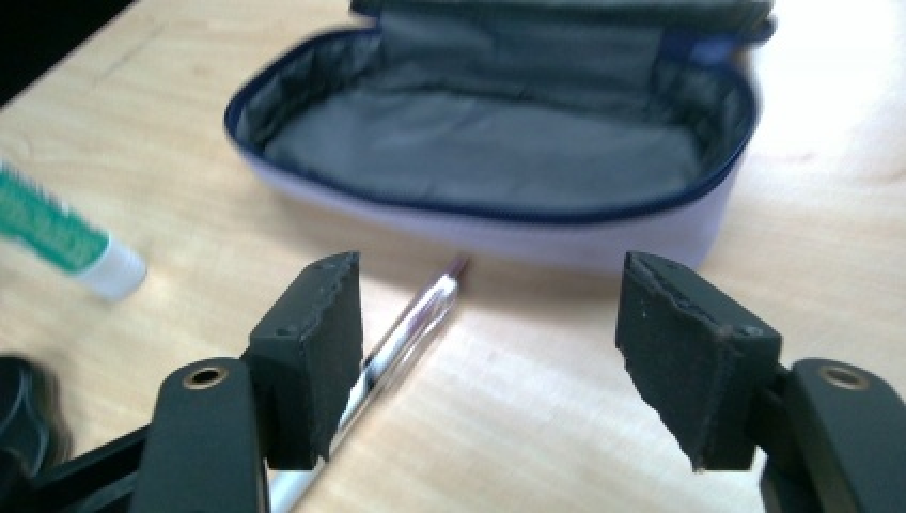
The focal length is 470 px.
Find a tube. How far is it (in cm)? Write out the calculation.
Position in the image: (65, 242)
Edges: (45, 260), (76, 214)
Span in pixels = √((76 - 45)² + (260 - 214)²) = 55 px
Real span ≈ 2.4 cm
Distance = focal length · real span / span in pixels = 470 · 2.4 / 55 = 20.5 cm
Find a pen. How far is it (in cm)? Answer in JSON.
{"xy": [413, 321], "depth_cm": 19.2}
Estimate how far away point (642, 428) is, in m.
0.153
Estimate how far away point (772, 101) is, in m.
0.216
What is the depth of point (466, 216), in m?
0.162
